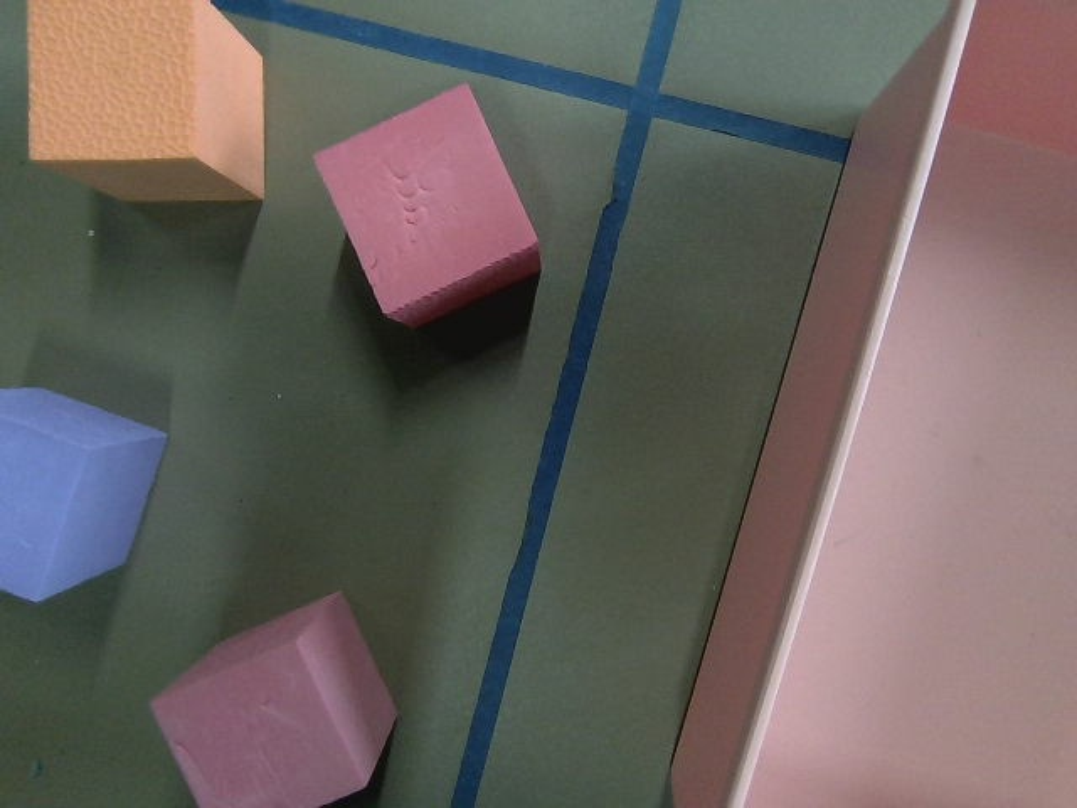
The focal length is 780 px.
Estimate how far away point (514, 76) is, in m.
0.330
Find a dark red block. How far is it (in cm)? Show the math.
Location: (429, 204)
Edge pixels: (353, 244), (509, 174)
Apparent span = sqrt((509 - 353)^2 + (244 - 174)^2) = 171 px
Physical span ≈ 6.1 cm
Depth = focal length * physical span / apparent span = 780 * 6.1 / 171 = 27.8 cm
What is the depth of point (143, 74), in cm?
27.3
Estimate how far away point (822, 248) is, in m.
0.328
